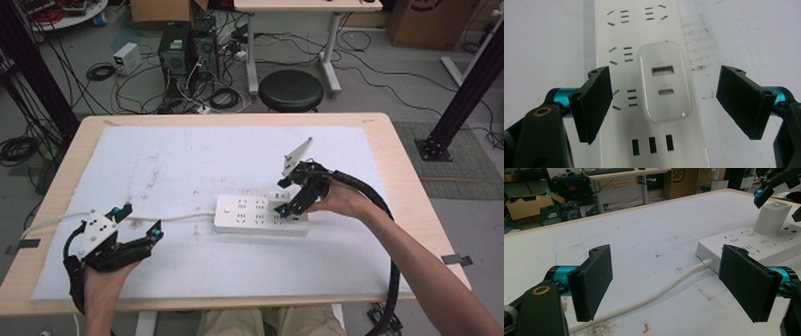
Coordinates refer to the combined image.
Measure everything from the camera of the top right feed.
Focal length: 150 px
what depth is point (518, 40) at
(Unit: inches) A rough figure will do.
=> 7 inches.
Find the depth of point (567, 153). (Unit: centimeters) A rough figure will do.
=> 5 centimeters.
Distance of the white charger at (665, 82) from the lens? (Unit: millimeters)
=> 136 millimeters.
